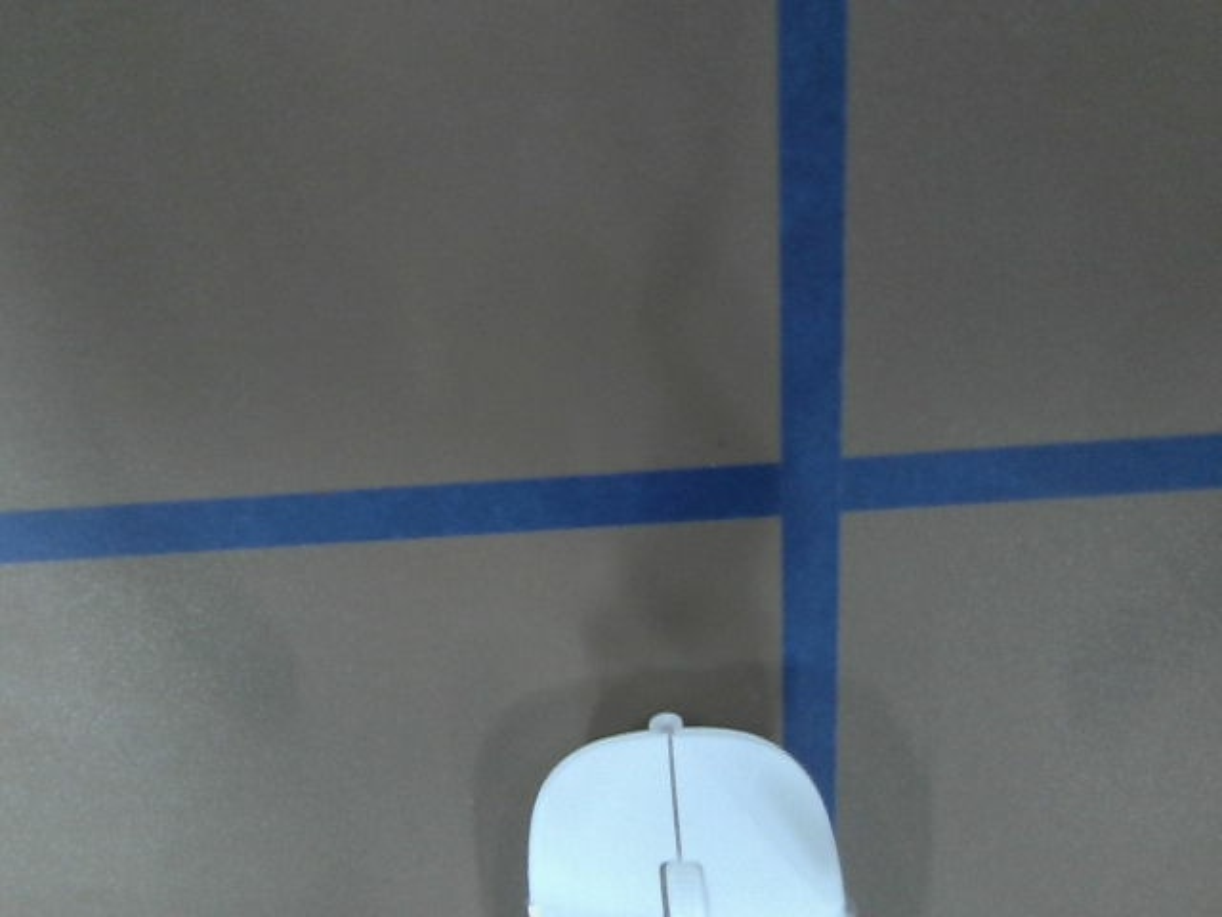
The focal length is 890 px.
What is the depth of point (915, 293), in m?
0.147
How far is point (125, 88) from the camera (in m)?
0.138
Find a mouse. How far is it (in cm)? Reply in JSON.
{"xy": [669, 820], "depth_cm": 15.3}
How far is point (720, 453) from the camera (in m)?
0.155
